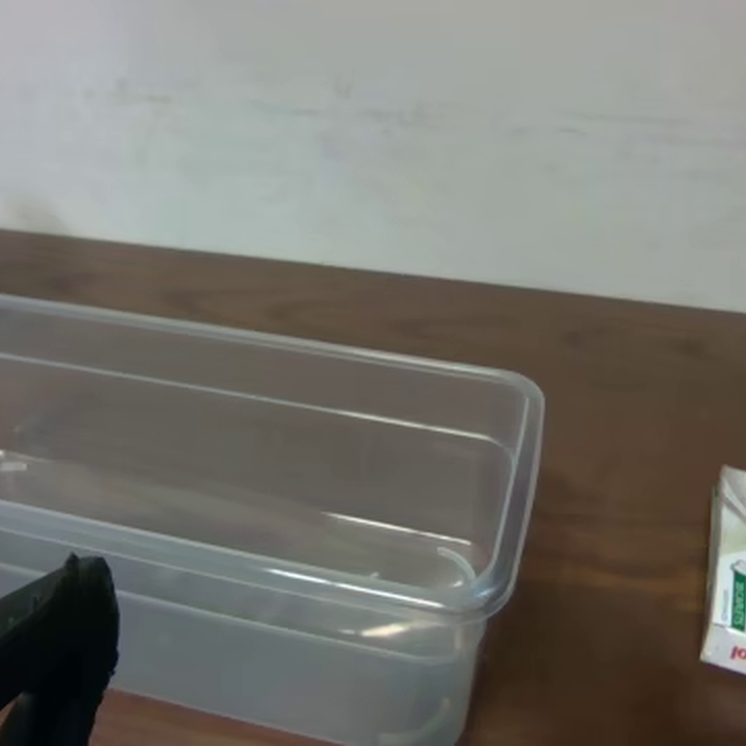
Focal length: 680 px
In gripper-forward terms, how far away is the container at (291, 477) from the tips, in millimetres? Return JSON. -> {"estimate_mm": 221}
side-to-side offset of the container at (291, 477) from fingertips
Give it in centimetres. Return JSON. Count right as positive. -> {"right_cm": -8.2}
